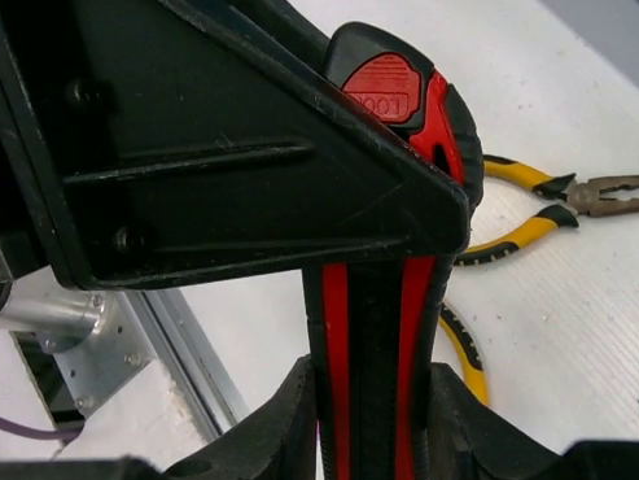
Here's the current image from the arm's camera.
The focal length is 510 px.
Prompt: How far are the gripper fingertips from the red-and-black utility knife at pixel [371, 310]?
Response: 3.3 centimeters.

